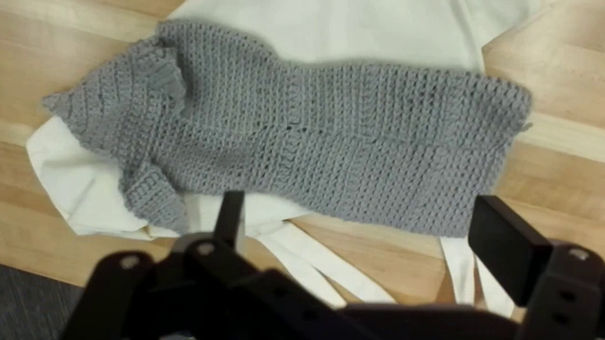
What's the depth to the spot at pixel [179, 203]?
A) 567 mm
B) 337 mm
B)
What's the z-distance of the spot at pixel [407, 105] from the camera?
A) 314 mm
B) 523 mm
A)
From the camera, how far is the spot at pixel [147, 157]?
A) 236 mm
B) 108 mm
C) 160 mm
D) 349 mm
D)
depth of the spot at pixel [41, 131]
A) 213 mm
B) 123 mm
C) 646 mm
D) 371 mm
D)
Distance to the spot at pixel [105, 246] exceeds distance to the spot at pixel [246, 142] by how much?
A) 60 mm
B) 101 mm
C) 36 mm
B)
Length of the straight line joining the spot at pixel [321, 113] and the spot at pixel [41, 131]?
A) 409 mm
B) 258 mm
B)
